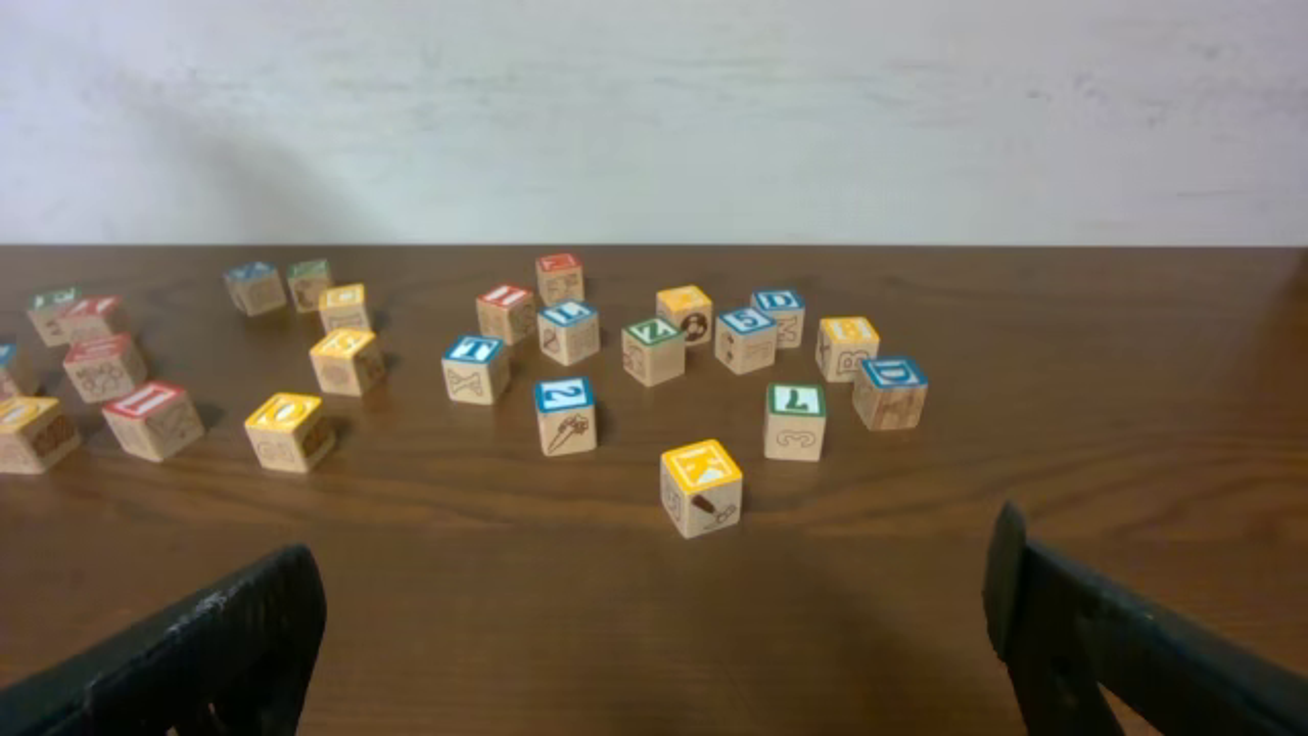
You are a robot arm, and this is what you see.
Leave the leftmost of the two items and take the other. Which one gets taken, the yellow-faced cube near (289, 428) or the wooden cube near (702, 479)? the wooden cube
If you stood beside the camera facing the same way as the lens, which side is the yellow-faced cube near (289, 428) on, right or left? left
